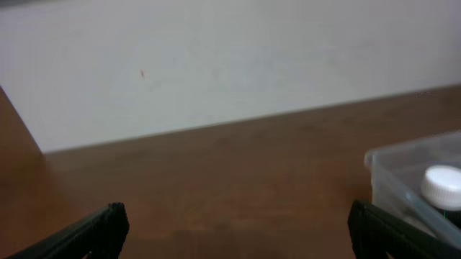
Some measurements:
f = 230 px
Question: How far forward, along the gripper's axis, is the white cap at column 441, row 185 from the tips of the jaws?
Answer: Approximately 7.3 cm.

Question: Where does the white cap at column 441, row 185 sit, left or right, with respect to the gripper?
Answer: Right, that's it.

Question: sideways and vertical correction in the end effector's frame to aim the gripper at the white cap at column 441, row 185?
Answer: The gripper should go 16.3 cm to the right and 4.6 cm down.

